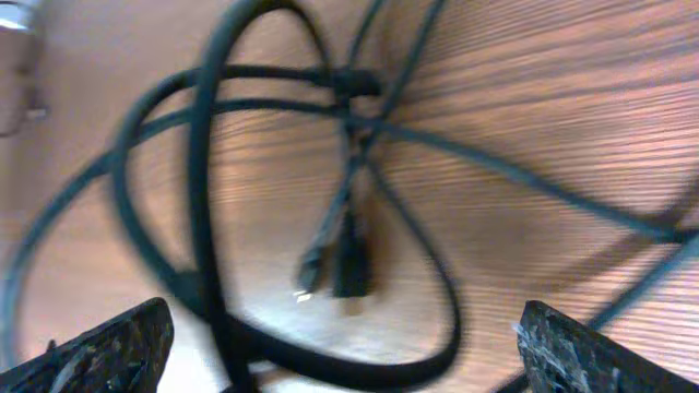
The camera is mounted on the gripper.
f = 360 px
Between the point at (101, 100) and the point at (511, 108), the one more in the foreground is the point at (511, 108).
When the point at (141, 370) and the point at (551, 79) are compared by distance to the camera, the closer is the point at (141, 370).
Looking through the camera, the point at (470, 45) is about 163mm away.
Relative to the camera, the point at (516, 239) sits at a depth of 145mm.
